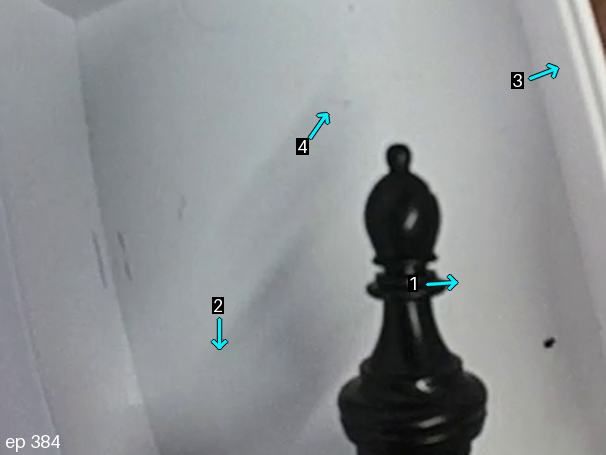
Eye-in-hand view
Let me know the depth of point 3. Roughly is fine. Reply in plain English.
The distance between the lens and point 3 is 92 mm.

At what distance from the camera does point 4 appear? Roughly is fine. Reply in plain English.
The distance from the camera to point 4 is 124 mm.

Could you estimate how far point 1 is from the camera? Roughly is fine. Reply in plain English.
The distance from the camera to point 1 is 117 mm.

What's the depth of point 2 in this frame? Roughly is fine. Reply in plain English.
In camera coordinates, point 2 has a depth of 132 mm.

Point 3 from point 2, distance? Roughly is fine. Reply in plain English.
Measured point to point, point 3 and point 2 are 87 mm apart.

